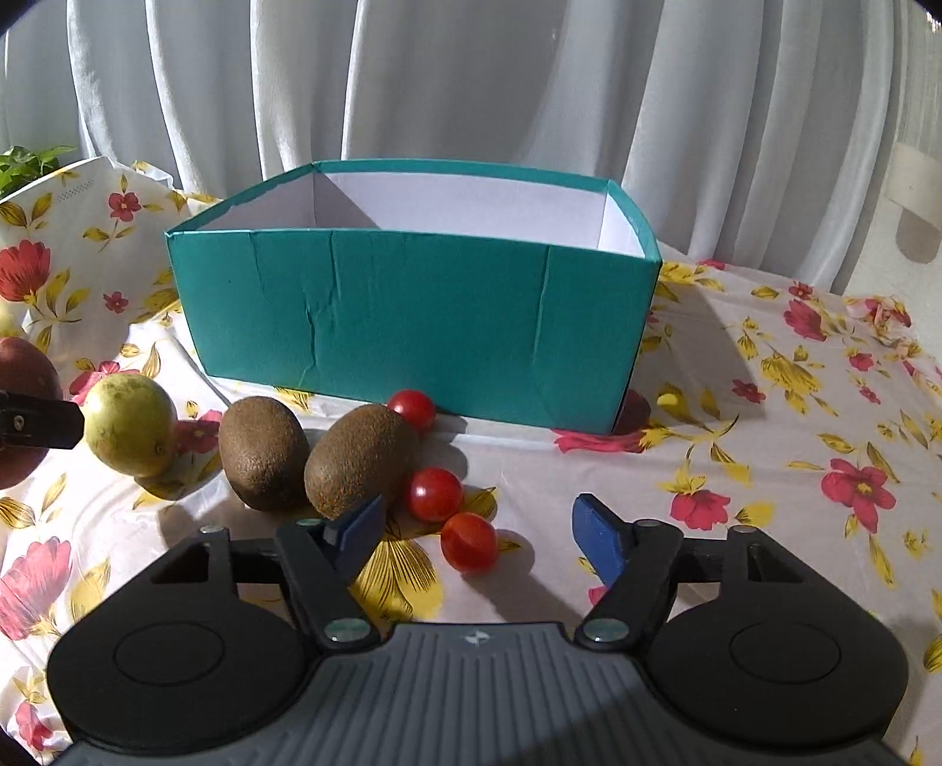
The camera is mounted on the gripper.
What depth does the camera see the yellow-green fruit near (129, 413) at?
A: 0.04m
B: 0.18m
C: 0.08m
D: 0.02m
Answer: B
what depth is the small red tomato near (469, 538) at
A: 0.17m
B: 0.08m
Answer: A
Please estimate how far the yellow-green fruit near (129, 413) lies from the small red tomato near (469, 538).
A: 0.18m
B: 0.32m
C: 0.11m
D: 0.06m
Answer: A
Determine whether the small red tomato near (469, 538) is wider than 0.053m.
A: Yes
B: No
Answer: B
